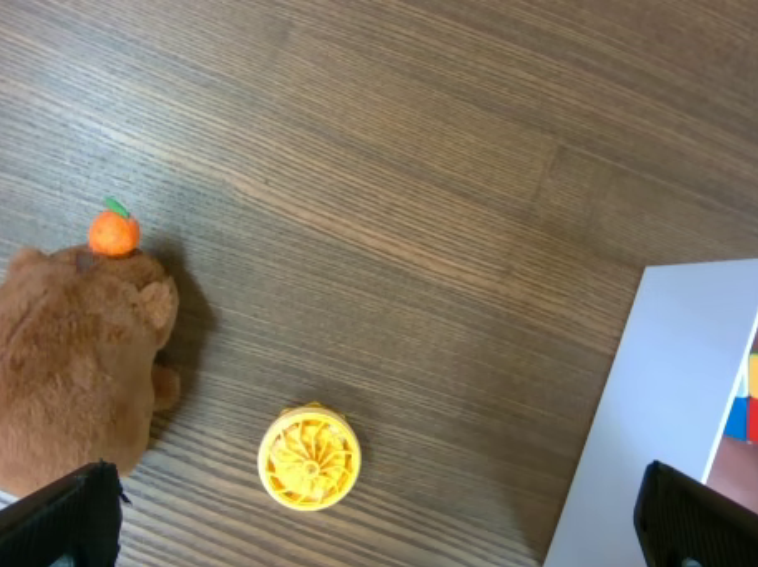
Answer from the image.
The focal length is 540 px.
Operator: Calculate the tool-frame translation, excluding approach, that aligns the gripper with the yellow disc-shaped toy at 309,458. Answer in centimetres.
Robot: The gripper should go 3.6 centimetres to the left and 11.5 centimetres down.
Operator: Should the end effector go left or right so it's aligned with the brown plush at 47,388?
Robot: It's left for the brown plush at 47,388.
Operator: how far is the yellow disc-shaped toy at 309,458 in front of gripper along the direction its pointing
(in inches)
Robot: Close to 5.2 inches.
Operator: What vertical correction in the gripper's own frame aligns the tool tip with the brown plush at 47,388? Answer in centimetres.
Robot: For the arm to point straight at the brown plush at 47,388, its up/down shift in gripper coordinates is 4.4 centimetres down.
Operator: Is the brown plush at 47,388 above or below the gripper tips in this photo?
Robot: In the photo, the brown plush at 47,388 is above the gripper tips.
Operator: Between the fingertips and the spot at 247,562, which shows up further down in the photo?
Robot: The spot at 247,562 is further down in the photo.
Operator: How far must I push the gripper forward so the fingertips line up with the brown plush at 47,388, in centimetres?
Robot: 9.2 centimetres from the fingertips.
